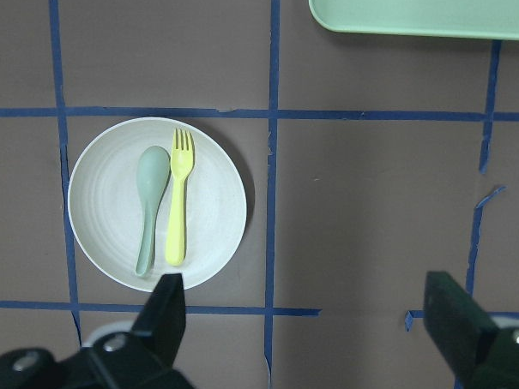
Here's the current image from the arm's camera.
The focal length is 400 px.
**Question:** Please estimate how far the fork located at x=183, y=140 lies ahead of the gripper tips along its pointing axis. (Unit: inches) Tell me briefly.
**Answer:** Approximately 11.6 inches.

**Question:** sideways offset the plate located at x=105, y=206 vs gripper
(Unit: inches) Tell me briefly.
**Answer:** For the plate located at x=105, y=206: 8.5 inches to the left.

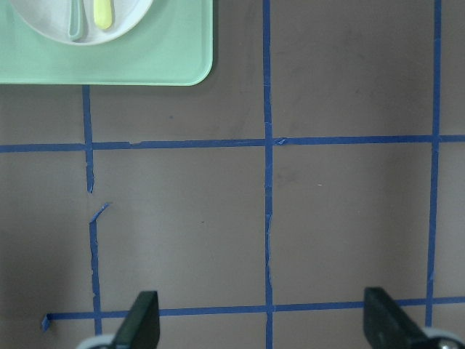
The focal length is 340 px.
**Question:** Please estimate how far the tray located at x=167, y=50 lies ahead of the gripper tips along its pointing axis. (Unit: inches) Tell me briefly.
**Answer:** Approximately 12.2 inches.

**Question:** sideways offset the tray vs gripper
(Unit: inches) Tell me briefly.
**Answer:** For the tray: 4.1 inches to the left.

